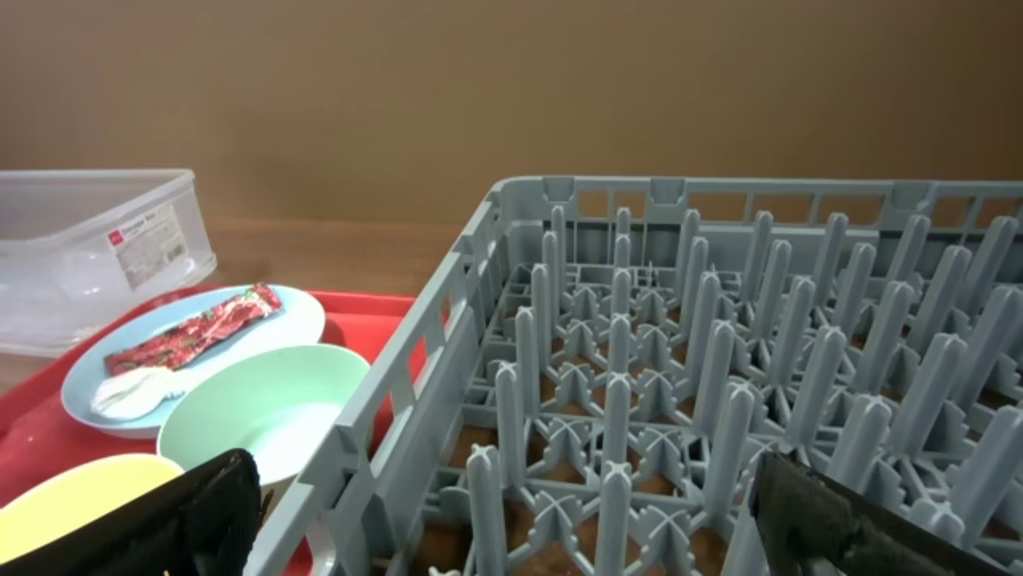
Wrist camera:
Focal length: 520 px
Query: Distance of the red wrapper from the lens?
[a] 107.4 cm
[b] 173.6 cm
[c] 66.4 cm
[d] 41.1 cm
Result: [d] 41.1 cm
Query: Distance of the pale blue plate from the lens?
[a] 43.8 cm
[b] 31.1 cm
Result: [a] 43.8 cm
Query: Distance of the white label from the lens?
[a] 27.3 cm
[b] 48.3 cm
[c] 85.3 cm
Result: [b] 48.3 cm
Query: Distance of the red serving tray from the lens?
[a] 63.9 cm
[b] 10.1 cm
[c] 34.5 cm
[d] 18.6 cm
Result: [c] 34.5 cm
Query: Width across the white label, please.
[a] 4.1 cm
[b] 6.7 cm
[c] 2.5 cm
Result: [b] 6.7 cm
